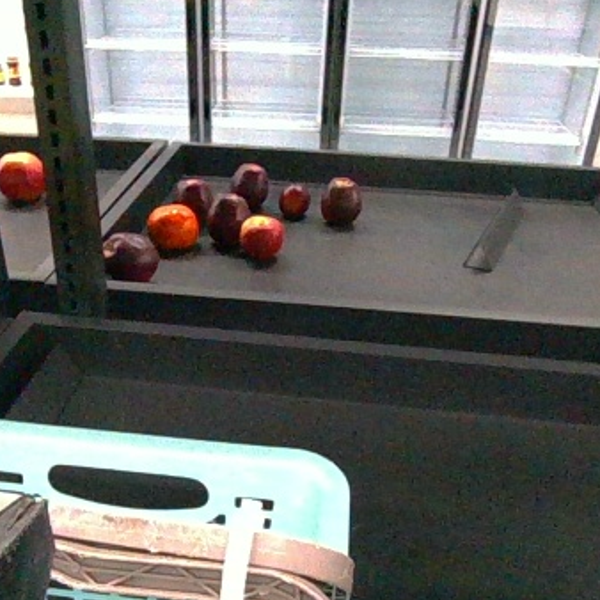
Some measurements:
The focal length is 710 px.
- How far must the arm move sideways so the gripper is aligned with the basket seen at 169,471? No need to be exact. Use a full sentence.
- The sideways correction needed to align the end effector with the basket seen at 169,471 is 7 centimeters left.
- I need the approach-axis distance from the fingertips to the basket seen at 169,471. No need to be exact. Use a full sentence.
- Ignoring sideways offset, the basket seen at 169,471 is ahead of the fingertips along the gripper's pointing direction by 28 centimeters.
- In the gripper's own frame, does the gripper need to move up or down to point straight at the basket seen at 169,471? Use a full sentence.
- To aim directly at the basket seen at 169,471, the end effector must shift, in its own frame, down.
